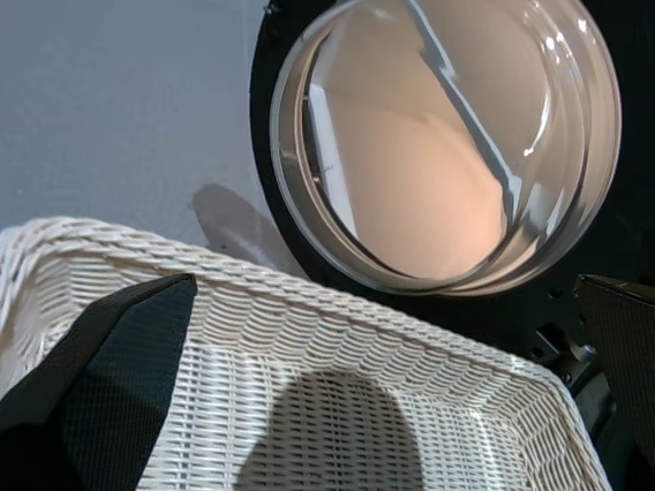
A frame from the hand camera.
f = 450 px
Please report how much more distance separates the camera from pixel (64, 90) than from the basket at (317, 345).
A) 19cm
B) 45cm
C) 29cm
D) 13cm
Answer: B
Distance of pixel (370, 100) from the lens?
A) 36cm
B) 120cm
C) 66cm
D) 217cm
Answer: A
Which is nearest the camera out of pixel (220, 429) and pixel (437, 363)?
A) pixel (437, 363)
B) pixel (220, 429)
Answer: B
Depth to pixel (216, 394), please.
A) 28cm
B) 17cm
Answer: A
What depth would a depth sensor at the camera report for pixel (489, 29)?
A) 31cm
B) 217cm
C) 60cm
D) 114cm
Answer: A
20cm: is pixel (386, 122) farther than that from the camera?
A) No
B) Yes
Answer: B
